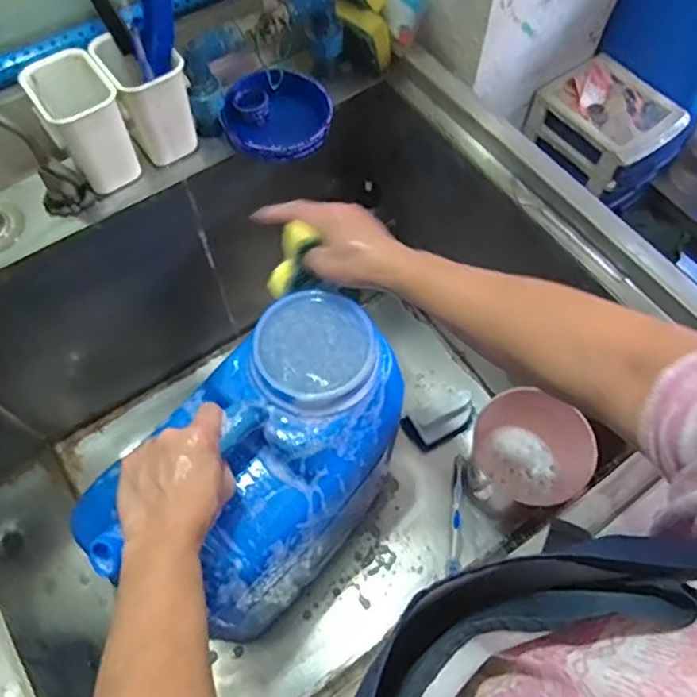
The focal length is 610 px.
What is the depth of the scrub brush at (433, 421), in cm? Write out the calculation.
Opposite edges: (405, 434), (471, 395)
Real size across the line of sight ≈ 11.6 cm
Apparent size = √((471 - 405)² + (434 - 395)²) = 77 px
Depth = focal length · real size / apparent size = 610 · 11.6 / 77 = 91.9 cm
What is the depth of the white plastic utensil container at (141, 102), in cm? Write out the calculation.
Opposite edges: (107, 33), (175, 162)
Real size across the line of sight ≈ 15.6 cm
Apparent size = √((175 - 107)² + (162 - 33)²) = 146 px
Depth = focal length · real size / apparent size = 610 · 15.6 / 146 = 65.2 cm
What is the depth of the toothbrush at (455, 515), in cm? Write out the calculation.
Opposite edges: (457, 456), (453, 574)
Real size across the line of sight ≈ 17.1 cm
Apparent size = √((457 - 453)² + (574 - 456)²) = 118 px
Depth = focal length · real size / apparent size = 610 · 17.1 / 118 = 88.4 cm
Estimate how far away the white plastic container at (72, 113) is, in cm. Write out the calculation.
Opposite edges: (49, 56), (123, 187)
Real size across the line of sight ≈ 15.5 cm
Apparent size = √((123 - 49)² + (187 - 56)²) = 150 px
Depth = focal length · real size / apparent size = 610 · 15.5 / 150 = 63.0 cm
